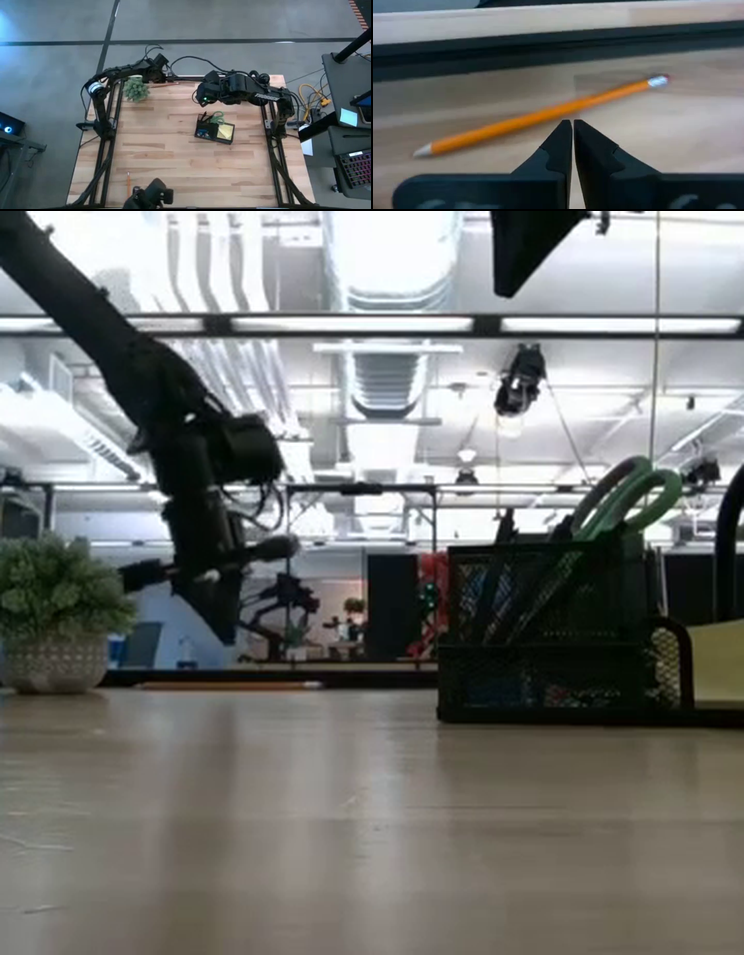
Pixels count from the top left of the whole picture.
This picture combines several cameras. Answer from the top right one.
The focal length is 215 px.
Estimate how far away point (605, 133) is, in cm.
16.9
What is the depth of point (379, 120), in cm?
14.1
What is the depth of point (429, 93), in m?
0.15
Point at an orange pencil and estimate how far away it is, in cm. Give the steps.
Location: (537, 114)
Endpoints: (412, 155), (669, 79)
Size in pixels = √((669 - 412)² + (155 - 79)²) = 268 px
Real size ≈ 20.3 cm
Distance from the camera = focal length × real size / size in pixels = 215 × 20.3 / 268 = 16.3 cm
